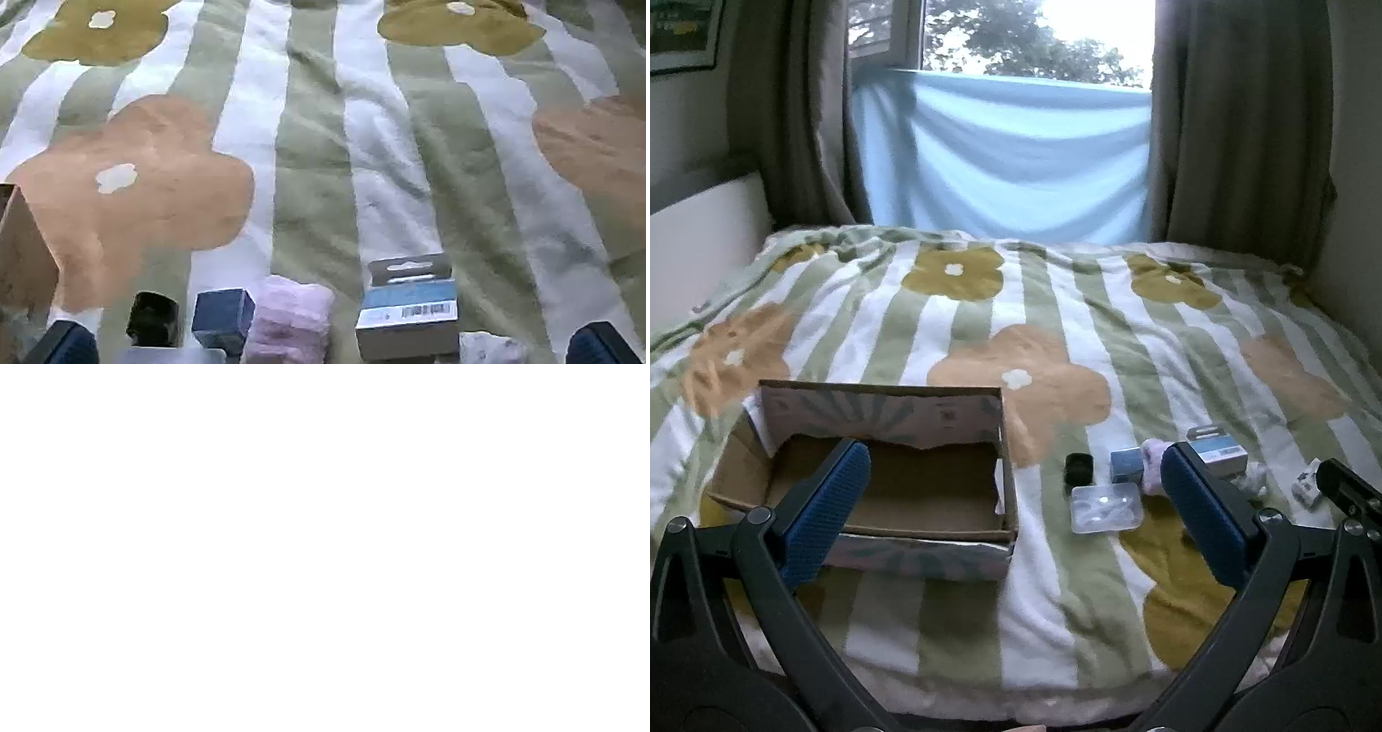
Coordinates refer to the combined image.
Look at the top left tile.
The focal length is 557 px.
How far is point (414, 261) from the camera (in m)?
0.426
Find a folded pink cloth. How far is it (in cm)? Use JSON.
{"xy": [289, 342], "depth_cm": 35.8}
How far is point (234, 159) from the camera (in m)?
0.556
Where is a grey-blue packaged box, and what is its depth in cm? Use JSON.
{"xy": [409, 311], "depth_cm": 37.3}
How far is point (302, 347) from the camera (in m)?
0.358
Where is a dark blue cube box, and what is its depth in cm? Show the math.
Location: (223, 318)
Opposite edges: (210, 347), (231, 289)
Size in the image = sqrt((231 - 210)^2 + (347 - 289)^2) = 62 px
Actual size: about 4.5 cm
Distance = focal length * actual size / size in the image = 557 * 4.5 / 62 = 40.4 cm
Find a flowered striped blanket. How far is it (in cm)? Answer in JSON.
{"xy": [420, 140], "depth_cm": 53.4}
